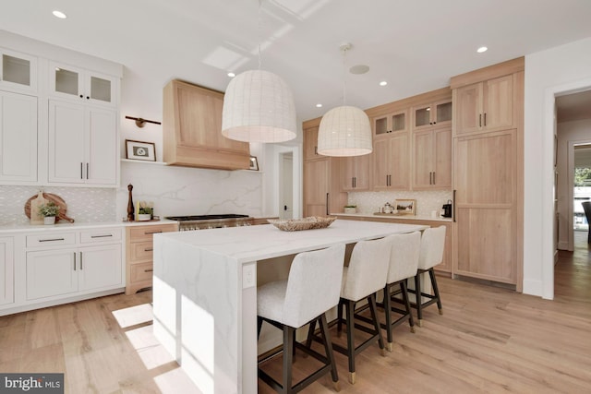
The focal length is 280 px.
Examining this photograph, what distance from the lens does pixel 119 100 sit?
3.53 metres

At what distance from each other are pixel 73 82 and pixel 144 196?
5.17ft

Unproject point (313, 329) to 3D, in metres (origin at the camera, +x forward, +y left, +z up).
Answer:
(2.02, -0.13, -0.97)

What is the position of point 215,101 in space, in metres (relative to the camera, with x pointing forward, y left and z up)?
(4.27, 1.23, 1.46)

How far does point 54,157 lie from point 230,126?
8.42 feet

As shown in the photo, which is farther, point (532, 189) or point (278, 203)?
point (278, 203)

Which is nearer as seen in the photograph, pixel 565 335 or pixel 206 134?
pixel 565 335

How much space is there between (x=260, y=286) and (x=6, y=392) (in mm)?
1650

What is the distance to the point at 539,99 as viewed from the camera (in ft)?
10.7

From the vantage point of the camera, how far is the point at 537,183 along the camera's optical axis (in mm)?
3266

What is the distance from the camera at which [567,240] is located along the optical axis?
5.91 m

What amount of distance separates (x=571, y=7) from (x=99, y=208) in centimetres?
549

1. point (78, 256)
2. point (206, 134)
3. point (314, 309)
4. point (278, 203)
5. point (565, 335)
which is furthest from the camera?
point (278, 203)

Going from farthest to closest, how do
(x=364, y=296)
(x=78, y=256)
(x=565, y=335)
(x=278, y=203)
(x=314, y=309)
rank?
1. (x=278, y=203)
2. (x=78, y=256)
3. (x=565, y=335)
4. (x=364, y=296)
5. (x=314, y=309)

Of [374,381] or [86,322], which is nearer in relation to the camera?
[374,381]

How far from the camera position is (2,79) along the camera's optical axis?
9.37 feet

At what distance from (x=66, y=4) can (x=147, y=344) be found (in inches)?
115

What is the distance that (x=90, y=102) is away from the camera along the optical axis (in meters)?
3.36

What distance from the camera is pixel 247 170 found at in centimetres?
493

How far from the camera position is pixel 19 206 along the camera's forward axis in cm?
317

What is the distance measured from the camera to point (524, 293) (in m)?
3.36

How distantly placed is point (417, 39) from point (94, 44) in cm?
346

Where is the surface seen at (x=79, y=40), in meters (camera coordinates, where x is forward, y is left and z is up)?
(2.91, 2.26, 1.65)
